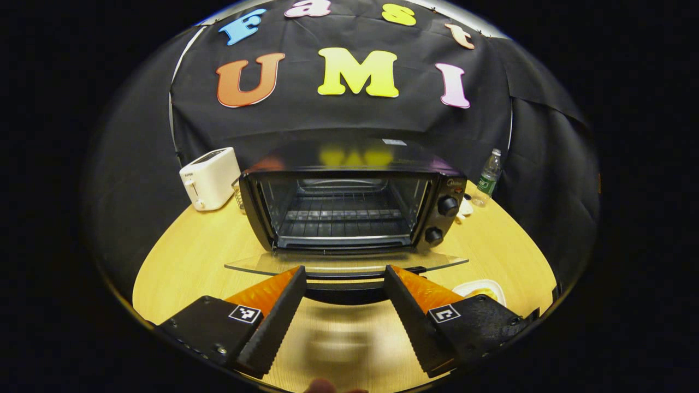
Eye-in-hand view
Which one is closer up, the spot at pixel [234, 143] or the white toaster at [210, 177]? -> white toaster at [210, 177]
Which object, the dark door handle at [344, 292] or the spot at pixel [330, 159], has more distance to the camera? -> spot at pixel [330, 159]
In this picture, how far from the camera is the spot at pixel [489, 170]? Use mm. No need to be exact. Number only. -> 374
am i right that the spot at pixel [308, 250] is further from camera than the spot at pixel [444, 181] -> Yes
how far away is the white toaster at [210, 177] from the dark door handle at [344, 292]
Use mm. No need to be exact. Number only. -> 471
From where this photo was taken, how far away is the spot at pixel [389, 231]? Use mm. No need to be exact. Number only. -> 301
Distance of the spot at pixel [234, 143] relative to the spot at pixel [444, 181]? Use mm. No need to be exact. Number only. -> 737
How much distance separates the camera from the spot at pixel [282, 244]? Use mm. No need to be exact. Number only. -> 280
